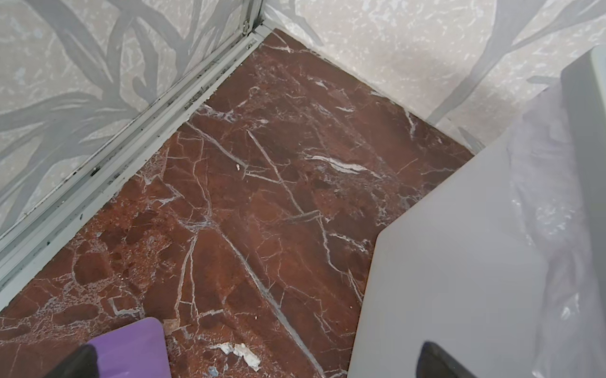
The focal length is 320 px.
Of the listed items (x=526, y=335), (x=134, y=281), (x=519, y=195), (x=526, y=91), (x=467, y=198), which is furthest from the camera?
(x=526, y=91)

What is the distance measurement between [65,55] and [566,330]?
1.376 ft

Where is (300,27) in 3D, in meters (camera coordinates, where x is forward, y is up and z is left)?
(0.610, 0.289, 0.008)

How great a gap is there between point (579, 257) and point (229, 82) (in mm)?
442

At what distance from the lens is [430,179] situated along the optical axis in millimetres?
545

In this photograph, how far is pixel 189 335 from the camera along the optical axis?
1.045 feet

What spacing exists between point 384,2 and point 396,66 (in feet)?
0.344

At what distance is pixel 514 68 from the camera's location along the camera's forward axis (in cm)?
53.0

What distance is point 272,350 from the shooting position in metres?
0.343

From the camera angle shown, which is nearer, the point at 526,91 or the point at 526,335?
the point at 526,335

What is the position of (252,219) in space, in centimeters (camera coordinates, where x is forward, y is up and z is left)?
(40.2, -3.6, 6.6)

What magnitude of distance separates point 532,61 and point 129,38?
0.562 metres

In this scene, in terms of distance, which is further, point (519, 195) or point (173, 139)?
point (173, 139)

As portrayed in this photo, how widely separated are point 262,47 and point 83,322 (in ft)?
1.526

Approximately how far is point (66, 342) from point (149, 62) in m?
0.336

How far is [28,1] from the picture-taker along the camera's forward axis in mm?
229

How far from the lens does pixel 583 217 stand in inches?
7.33

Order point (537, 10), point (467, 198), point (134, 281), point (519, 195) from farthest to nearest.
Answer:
point (537, 10) > point (134, 281) > point (467, 198) > point (519, 195)

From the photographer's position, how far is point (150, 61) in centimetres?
42.1

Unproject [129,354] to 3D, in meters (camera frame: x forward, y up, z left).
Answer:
(0.281, -0.145, 0.163)

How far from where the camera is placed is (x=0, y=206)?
0.308m

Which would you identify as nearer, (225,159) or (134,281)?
(134,281)

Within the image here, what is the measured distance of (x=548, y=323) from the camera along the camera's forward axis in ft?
0.561
